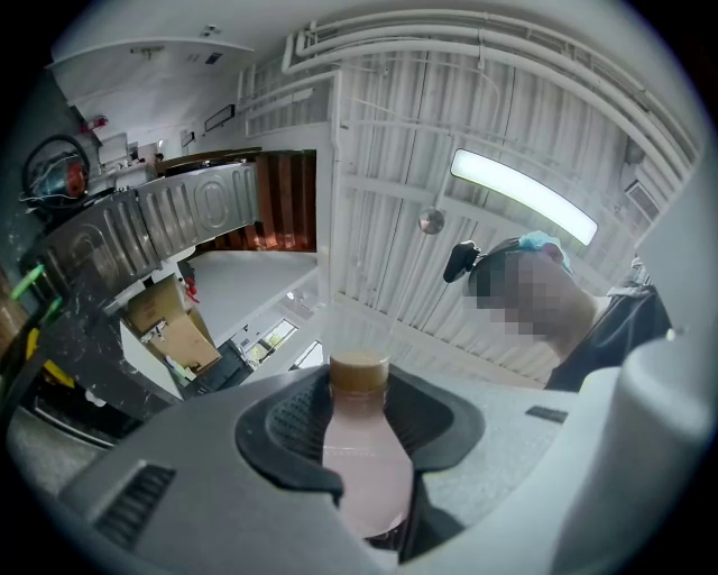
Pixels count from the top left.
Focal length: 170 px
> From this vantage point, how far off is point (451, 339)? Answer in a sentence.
Point (451, 339) has a depth from the camera of 2.07 m.
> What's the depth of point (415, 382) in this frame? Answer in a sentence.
The camera is separated from point (415, 382) by 0.08 m.
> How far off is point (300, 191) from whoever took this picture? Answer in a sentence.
The camera's distance to point (300, 191) comes out to 1.75 m.
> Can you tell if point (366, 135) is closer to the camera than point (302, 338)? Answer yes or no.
Yes.
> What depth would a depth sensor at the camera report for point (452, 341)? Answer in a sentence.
Looking through the camera, point (452, 341) is about 2.08 m away.
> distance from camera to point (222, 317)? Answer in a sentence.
In camera coordinates, point (222, 317) has a depth of 1.37 m.
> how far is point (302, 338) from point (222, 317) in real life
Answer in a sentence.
Point (222, 317) and point (302, 338) are 1.19 m apart.
